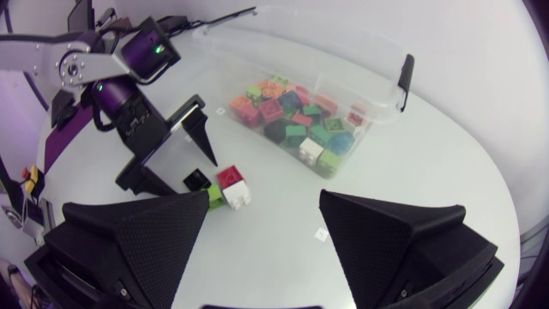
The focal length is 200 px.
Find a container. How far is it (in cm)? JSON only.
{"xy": [311, 82], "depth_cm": 15.6}
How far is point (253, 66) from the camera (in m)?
0.193
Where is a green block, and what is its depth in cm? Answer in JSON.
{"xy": [319, 136], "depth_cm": 22.6}
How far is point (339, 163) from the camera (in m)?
0.238
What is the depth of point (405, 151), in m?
0.310
